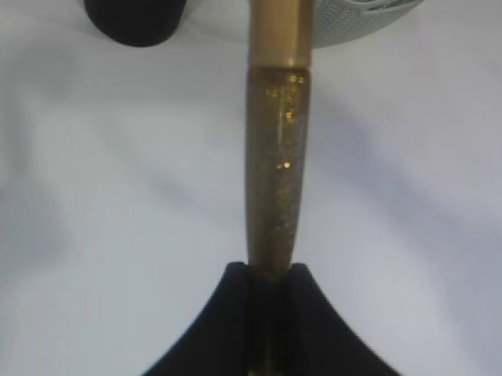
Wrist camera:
How far away from the viewer does the gold glitter glue tube at (x=278, y=157) sit in centimetres? Return JSON.

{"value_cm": 9.3}

Along the viewing direction, how far away is point (x=456, y=319) in centimetres? Return JSON.

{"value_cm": 39.8}

dist point (x=456, y=319) to the gold glitter glue tube at (x=278, y=157) in centimetres? Return JSON.

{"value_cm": 37.3}

If I drew a straight line from point (x=6, y=208) to point (x=256, y=365), how long would it be in centimetres? Return JSON.

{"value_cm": 25.7}

How far does the camera sit from point (x=326, y=149) in centimetres? Return JSON.

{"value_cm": 39.8}

What's the depth to point (x=309, y=164) in centimetres? Return JSON.

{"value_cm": 38.8}

Less than 60 centimeters from the camera: is that where point (x=432, y=154) is? Return JSON.

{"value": true}

